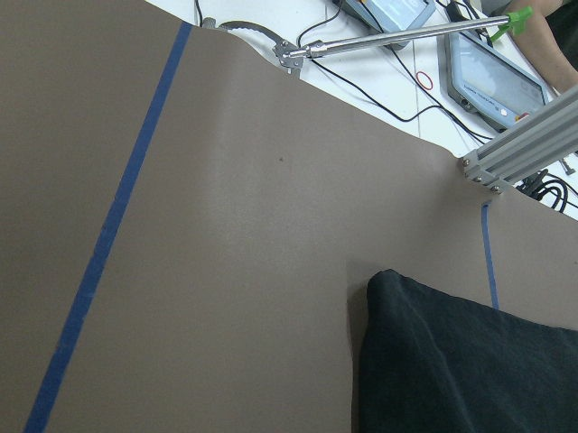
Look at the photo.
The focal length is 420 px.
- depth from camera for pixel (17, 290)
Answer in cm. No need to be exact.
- Approximately 25 centimeters.
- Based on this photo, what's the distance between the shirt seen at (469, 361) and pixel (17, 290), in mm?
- Looks like 373 millimeters.
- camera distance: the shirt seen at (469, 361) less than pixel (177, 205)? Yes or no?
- No
